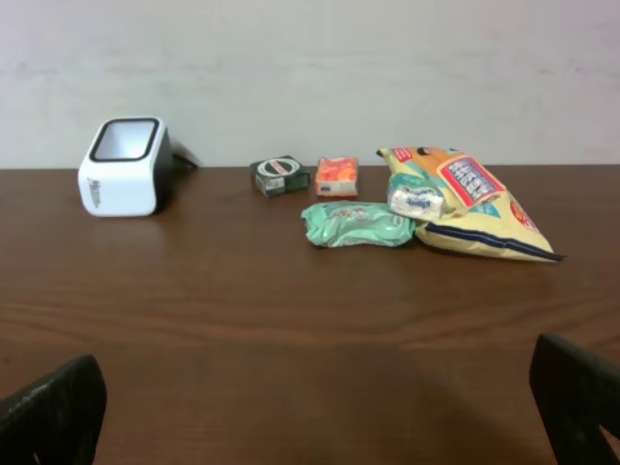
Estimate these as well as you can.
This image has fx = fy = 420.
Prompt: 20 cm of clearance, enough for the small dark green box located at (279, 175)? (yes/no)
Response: Yes.

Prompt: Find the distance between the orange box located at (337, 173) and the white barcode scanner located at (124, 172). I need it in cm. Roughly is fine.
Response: Approximately 24 cm.

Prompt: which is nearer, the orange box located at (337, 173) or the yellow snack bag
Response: The yellow snack bag.

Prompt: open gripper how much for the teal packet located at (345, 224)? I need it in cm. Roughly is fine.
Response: Approximately 4 cm.

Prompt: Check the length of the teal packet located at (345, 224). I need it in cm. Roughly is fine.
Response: Approximately 11 cm.

